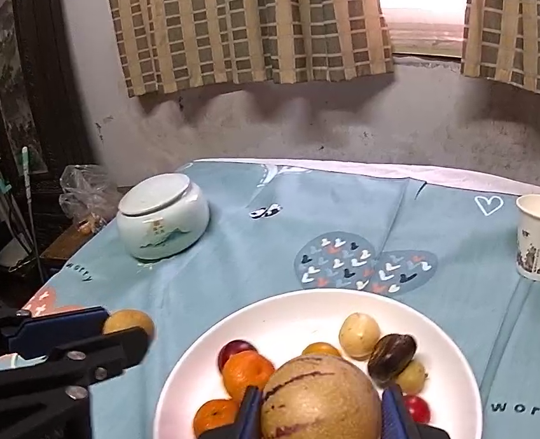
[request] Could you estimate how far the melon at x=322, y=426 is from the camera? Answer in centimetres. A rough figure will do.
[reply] It's about 9 centimeters away.
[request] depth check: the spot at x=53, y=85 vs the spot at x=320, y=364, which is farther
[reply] That's the spot at x=53, y=85.
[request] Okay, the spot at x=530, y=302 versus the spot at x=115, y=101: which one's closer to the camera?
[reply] The spot at x=530, y=302 is closer.
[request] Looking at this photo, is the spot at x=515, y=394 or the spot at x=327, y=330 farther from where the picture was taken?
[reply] Probably the spot at x=327, y=330.
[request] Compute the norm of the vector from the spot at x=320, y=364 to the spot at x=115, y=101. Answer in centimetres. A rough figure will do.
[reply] Somewhere around 159 centimeters.
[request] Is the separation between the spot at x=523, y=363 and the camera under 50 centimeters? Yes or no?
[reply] yes
